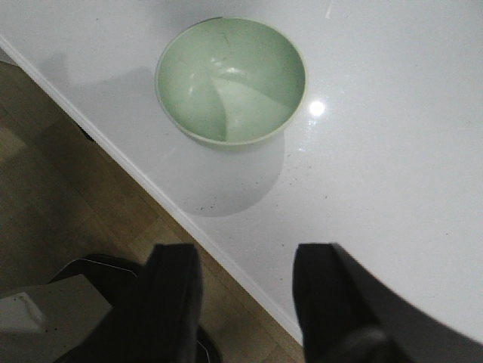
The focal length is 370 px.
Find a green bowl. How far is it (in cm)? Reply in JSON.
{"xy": [230, 75], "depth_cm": 37.7}
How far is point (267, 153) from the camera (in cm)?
36.8
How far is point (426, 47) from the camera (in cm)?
41.8
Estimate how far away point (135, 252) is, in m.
1.101
